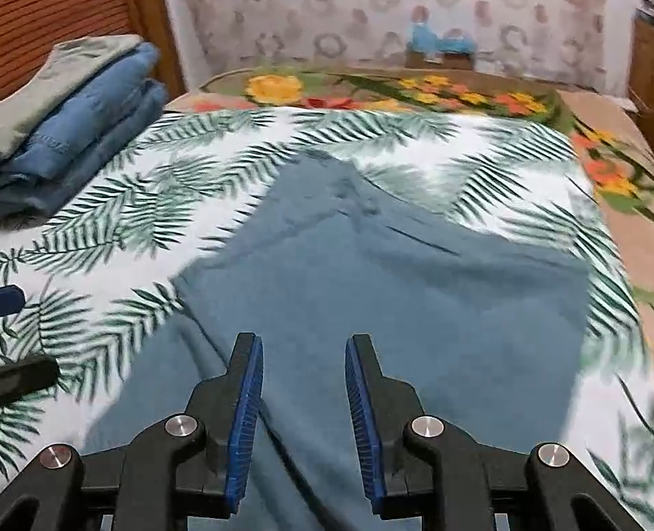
> Does the camera see the point at (374, 24) at a greater distance than the point at (620, 523)? (Y/N)
Y
> Depth to the point at (199, 42), please. Tell me briefly.
The point at (199, 42) appears at a camera distance of 7.5 ft.
> how far apart the point at (599, 9) and the point at (374, 24)
Tell me briefly.
Measured in 3D, the distance from the point at (599, 9) to the point at (374, 24) is 3.9 ft.
> Checking: how far is the point at (421, 28) from my camera right now? Tell me briefly.
Looking through the camera, the point at (421, 28) is about 6.4 ft away.
> Say whether the point at (114, 15) is located less than 8 ft from the camera that shot this. (Y/N)
Y
